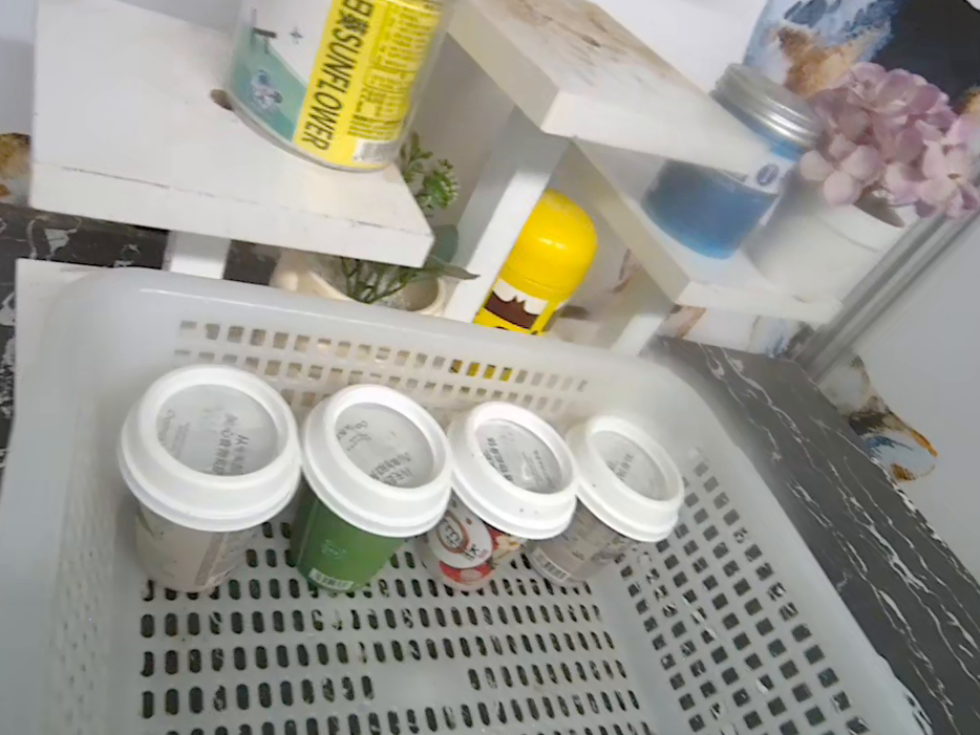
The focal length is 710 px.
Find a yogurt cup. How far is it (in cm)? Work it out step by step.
Position in the image: (207, 433)
Edge pixels: (194, 366), (230, 573)
Apparent size = sqrt((230 - 194)^2 + (573 - 366)^2) = 210 px
Actual size: about 8.4 cm
Depth = focal length * actual size / apparent size = 710 * 8.4 / 210 = 28.4 cm
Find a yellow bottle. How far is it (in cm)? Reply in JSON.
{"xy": [550, 258], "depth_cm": 43.1}
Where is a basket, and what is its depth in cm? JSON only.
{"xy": [410, 730], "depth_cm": 30.9}
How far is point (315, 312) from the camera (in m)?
0.315
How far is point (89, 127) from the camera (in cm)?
24.5
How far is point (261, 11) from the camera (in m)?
0.276
